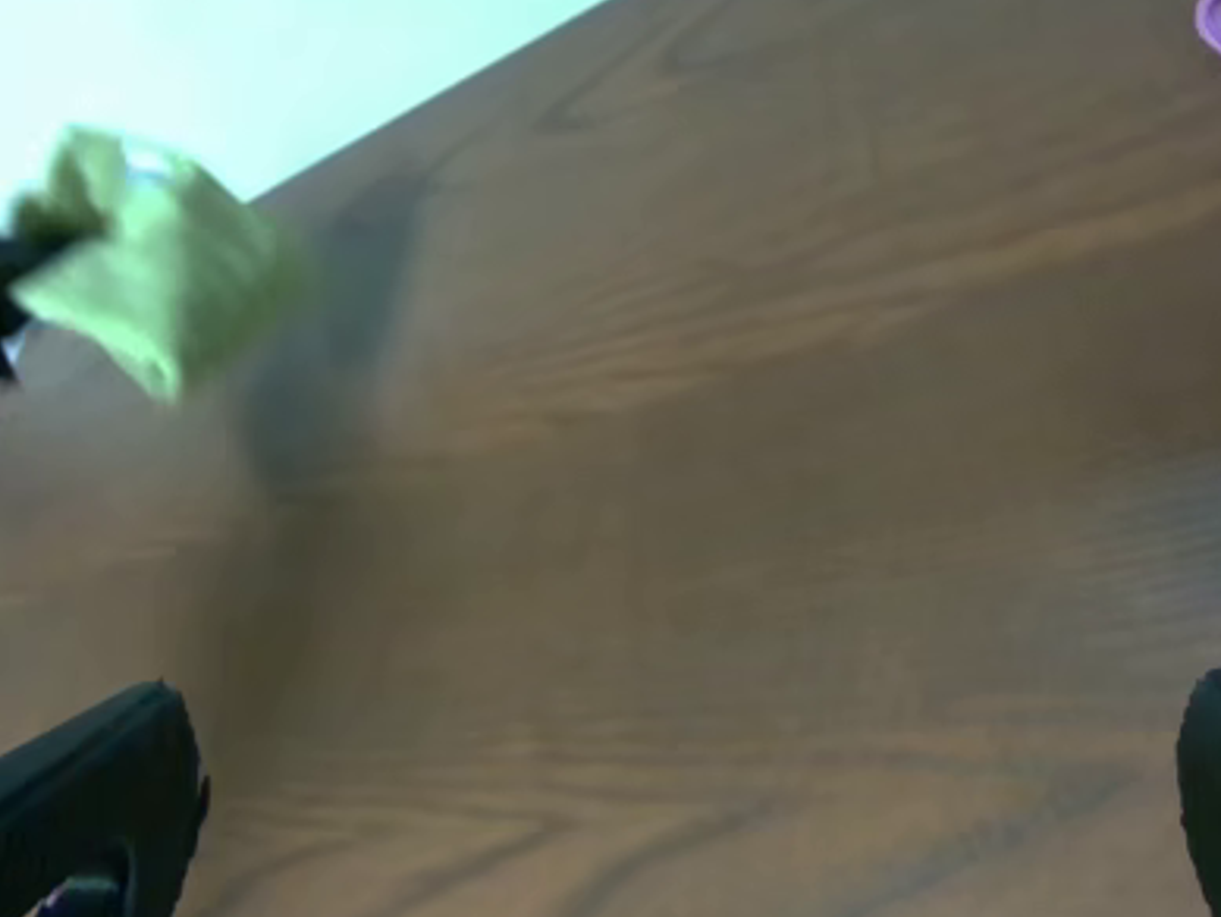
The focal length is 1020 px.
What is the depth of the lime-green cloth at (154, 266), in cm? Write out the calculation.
Physical size ≈ 12.7 cm
Edges: (43, 189), (252, 335)
Size in pixels = √((252 − 43)² + (335 − 189)²) = 255 px
Depth = focal length × physical size ÷ size in pixels = 1020 × 12.7 ÷ 255 = 50.8 cm
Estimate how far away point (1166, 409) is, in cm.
32.6
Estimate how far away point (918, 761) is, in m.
0.31
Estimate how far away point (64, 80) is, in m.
0.83
